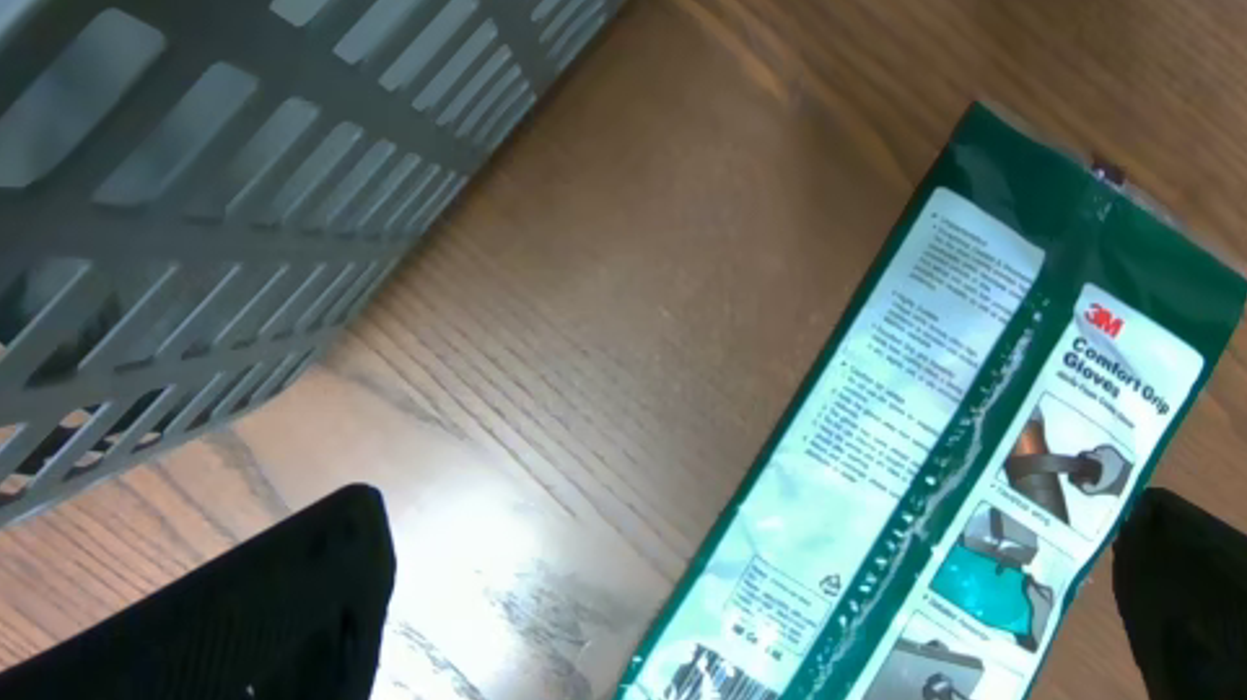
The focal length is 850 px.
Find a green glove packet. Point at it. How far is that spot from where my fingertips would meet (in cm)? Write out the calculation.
Where the fingertips would meet: at (740, 535), depth ~ 9.5 cm
Green glove packet: at (976, 470), depth ~ 32.3 cm
Forward = object depth - fingertip depth = 32.3 - 9.5 = 22.8 cm
Right of the fingertips ~ 8.8 cm
Down from the fingertips ~ 5.6 cm
Total distance = sqrt(forward**2 + right**2 + down**2) = sqrt(22.8**2 + 8.8**2 + 5.6**2) = 25.1 cm
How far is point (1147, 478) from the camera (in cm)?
33.8
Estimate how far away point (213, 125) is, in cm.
13.1
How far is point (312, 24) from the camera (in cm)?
13.4
